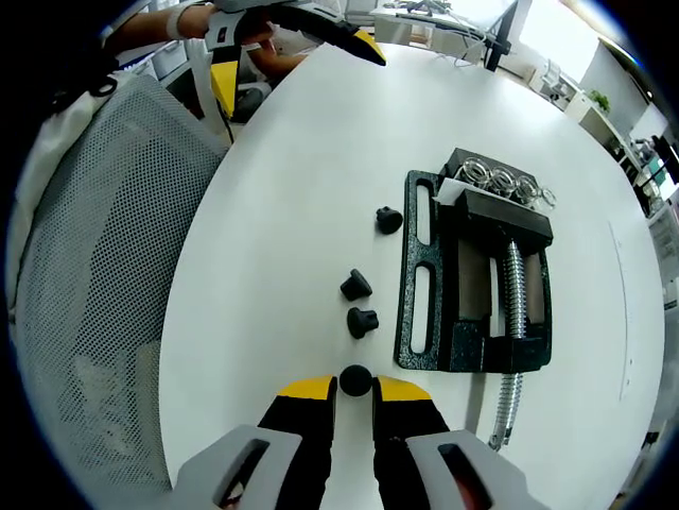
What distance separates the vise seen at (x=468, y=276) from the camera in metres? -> Approximately 0.122 m
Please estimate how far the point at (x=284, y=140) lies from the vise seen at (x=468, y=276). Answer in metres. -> Approximately 0.204 m
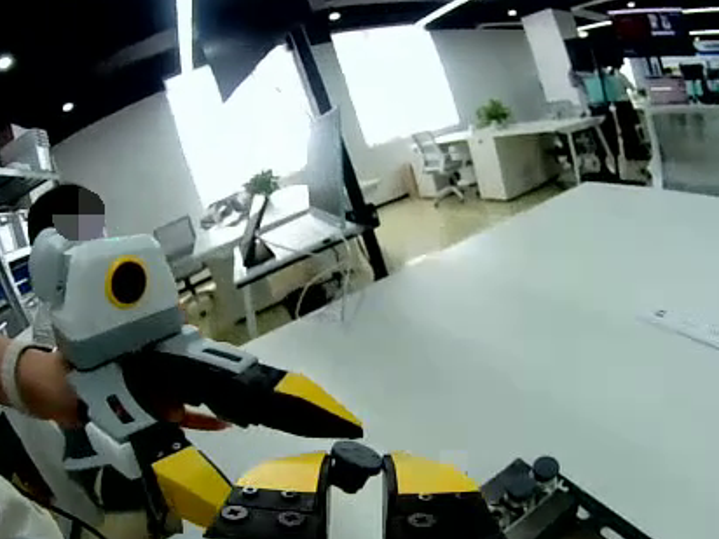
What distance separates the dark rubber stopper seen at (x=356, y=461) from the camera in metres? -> Approximately 0.112 m
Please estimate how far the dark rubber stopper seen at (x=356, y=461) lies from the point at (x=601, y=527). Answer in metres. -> Approximately 0.223 m
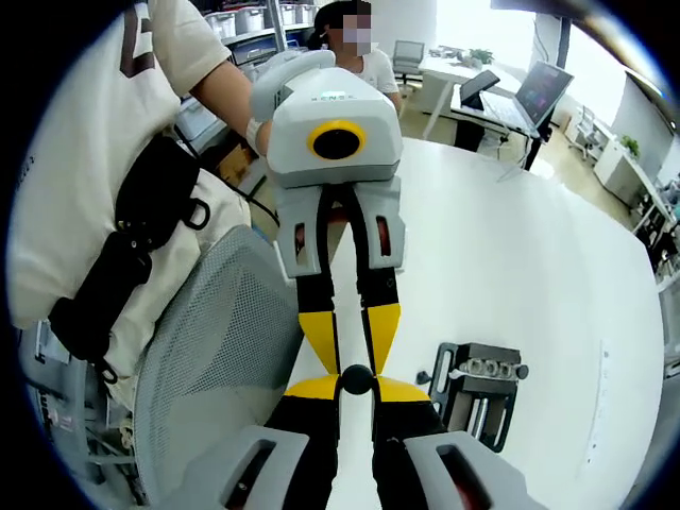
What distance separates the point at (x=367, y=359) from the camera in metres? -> Approximately 0.279 m
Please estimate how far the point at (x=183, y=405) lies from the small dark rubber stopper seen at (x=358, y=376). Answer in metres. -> Approximately 0.233 m
